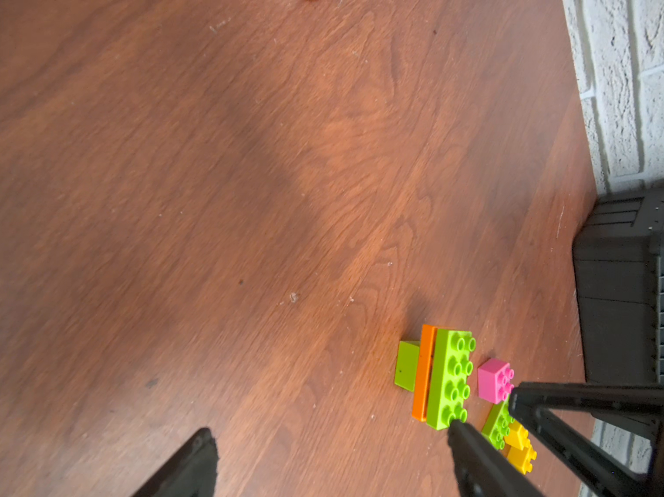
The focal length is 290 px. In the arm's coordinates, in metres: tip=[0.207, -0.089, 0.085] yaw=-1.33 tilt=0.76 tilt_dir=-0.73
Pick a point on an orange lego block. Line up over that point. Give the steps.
Orange lego block: pixel (428, 330)
Going straight down, the gripper lands at: (245, 361)
Gap right in the picture ≈ 0.126 m
Gap up in the picture ≈ 0.000 m
Picture right, in the arm's axes = (cos(yaw), sin(yaw)) = (cos(-1.33), sin(-1.33)) = (0.238, -0.971)
Picture up, in the arm's axes = (-sin(yaw), cos(yaw)) = (0.971, 0.238)
Move = gap right * picture right + gap up * picture up = 0.126 * (0.238, -0.971) + 0.000 * (0.971, 0.238) = (0.030, -0.122) m
Goal = tip + move = (0.207, -0.089) + (0.030, -0.122) = (0.237, -0.211) m
Length of the move = sqrt(0.030^2 + (-0.122)^2) = 0.126 m
Lined up before moving (within 0.02 m)? 0.126 >= 0.02, so no
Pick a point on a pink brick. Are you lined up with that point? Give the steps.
Pink brick: pixel (495, 374)
Going straight down, the gripper lands at: (245, 361)
Gap right in the picture ≈ 0.245 m
Gap up in the picture ≈ -0.063 m
Picture right, in the arm's axes = (cos(yaw), sin(yaw)) = (cos(-1.33), sin(-1.33)) = (0.238, -0.971)
Picture up, in the arm's axes = (-sin(yaw), cos(yaw)) = (0.971, 0.238)
Move = gap right * picture right + gap up * picture up = 0.245 * (0.238, -0.971) + (-0.063) * (0.971, 0.238) = (-0.003, -0.253) m
Goal = tip + move = (0.207, -0.089) + (-0.003, -0.253) = (0.204, -0.342) m
Length of the move = sqrt((-0.003)^2 + (-0.253)^2) = 0.253 m
Lined up (within 0.02 m)? 0.253 >= 0.02, so no
